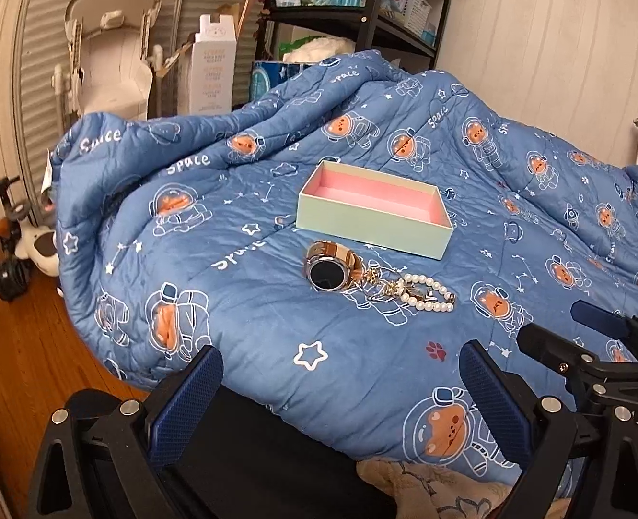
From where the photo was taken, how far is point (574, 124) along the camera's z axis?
0.909 m

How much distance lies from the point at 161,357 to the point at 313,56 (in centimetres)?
93.7

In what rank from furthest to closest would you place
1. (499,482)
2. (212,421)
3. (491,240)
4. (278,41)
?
(278,41), (491,240), (212,421), (499,482)

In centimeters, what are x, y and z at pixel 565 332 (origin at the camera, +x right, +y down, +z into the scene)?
(33.1, 10.1, 28.5)

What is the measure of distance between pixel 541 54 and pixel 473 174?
1.092 metres

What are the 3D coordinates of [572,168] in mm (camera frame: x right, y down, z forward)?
(668, -248, 540)

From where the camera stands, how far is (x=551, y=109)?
0.959 m

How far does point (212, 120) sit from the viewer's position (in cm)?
45.7

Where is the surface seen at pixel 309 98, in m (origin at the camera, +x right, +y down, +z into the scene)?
(-0.025, -0.328, 0.540)

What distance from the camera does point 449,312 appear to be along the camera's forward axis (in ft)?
0.957

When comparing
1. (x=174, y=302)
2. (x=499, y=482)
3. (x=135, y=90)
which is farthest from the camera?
(x=135, y=90)

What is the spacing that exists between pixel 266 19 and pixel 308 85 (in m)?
0.627

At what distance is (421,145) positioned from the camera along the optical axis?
0.573 metres

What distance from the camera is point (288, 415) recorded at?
21.6 cm

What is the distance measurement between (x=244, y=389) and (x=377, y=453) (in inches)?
4.82

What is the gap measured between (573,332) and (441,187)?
0.400 meters

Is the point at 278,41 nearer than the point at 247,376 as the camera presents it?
No

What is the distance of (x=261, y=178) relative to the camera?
18.66 inches

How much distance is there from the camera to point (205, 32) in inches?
20.55

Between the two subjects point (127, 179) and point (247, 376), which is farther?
point (127, 179)

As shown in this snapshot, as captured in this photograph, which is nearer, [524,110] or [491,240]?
[491,240]

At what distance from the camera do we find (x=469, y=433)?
0.179m

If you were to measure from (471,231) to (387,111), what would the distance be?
298 mm
